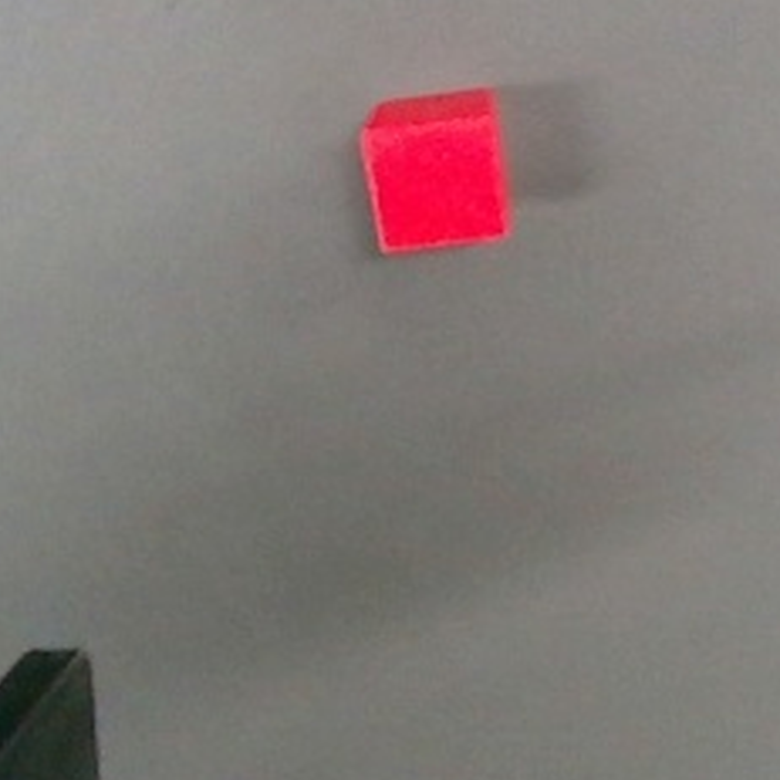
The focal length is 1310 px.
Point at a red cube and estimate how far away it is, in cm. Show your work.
Pixel: (433, 150)
Edges: (425, 95), (444, 243)
Apparent size = √((444 - 425)² + (243 - 95)²) = 149 px
Real size ≈ 4.2 cm
Distance from the camera = focal length × real size / apparent size = 1310 × 4.2 / 149 = 36.9 cm
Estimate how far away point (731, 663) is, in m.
0.444
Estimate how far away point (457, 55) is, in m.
0.380
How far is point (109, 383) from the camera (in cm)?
41.1
